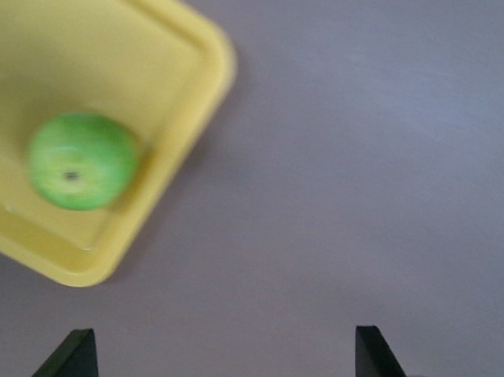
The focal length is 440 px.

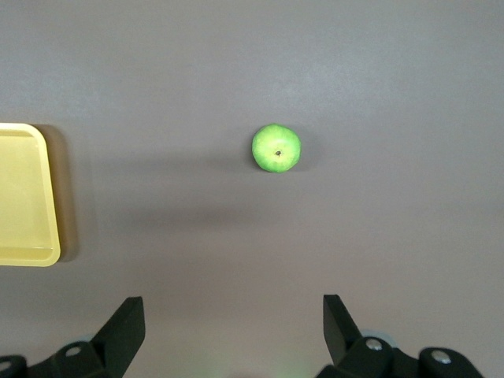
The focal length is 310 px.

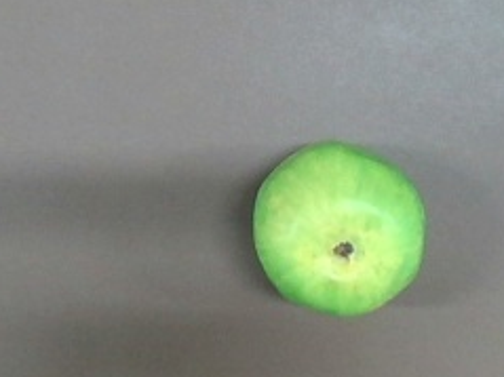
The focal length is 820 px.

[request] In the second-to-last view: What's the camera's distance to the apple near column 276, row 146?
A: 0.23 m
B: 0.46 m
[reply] B
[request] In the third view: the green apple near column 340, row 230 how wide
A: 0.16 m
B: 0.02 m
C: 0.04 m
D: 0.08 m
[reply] D
